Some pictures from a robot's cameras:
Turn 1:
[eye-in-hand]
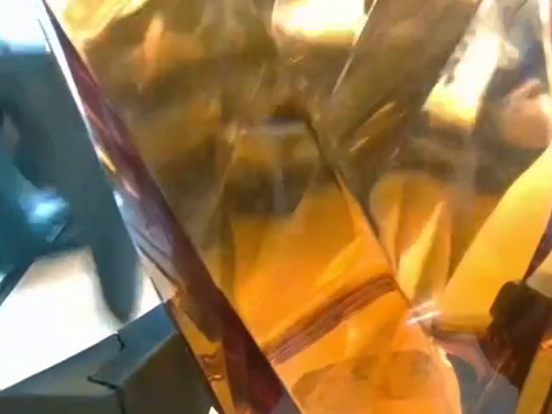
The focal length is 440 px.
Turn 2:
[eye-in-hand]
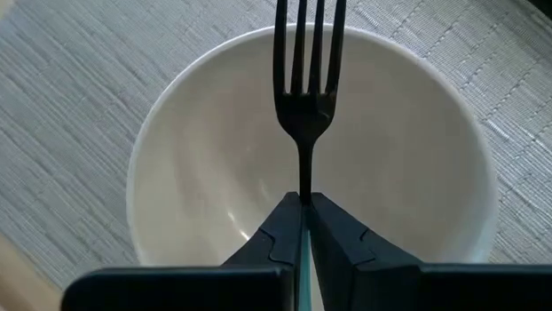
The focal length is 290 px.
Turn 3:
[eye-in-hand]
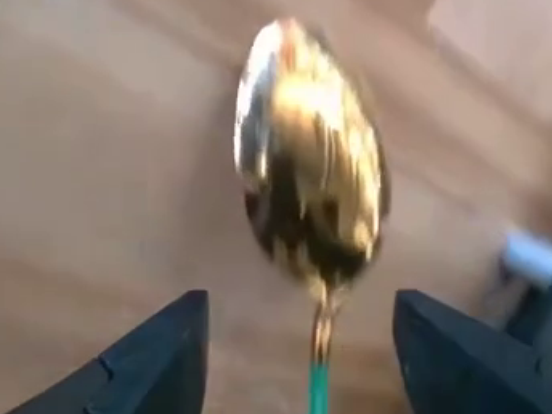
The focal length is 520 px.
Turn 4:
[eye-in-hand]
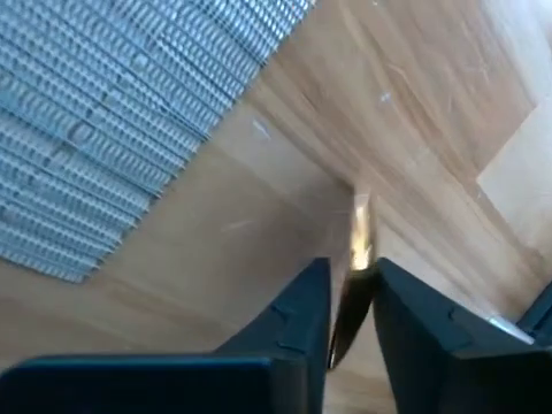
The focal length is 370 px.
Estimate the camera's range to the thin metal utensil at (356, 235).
106 mm

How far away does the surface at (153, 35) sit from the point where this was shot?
75 mm

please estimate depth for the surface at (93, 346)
94 mm

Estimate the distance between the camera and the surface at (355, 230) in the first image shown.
61 mm

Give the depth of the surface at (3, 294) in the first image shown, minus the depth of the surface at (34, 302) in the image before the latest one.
360 mm

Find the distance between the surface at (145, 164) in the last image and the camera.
83 mm

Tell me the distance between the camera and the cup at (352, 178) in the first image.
59 mm

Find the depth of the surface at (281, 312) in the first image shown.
65 mm

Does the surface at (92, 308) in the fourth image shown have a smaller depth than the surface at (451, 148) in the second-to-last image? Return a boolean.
true

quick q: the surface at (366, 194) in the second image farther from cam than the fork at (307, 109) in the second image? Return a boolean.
true

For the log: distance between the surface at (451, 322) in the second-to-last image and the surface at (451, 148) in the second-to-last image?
63 mm

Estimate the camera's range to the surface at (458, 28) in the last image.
96 mm

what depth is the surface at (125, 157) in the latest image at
81 mm

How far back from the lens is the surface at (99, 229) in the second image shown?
202 mm

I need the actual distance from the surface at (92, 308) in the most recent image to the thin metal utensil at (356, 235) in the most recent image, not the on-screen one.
69 mm

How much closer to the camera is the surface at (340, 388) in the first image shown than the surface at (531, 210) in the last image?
68 mm

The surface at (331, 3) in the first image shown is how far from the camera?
55 mm

